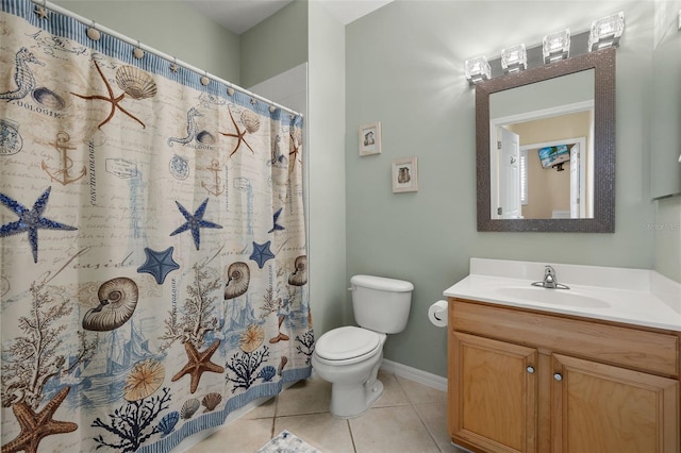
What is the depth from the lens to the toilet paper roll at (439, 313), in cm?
144.8
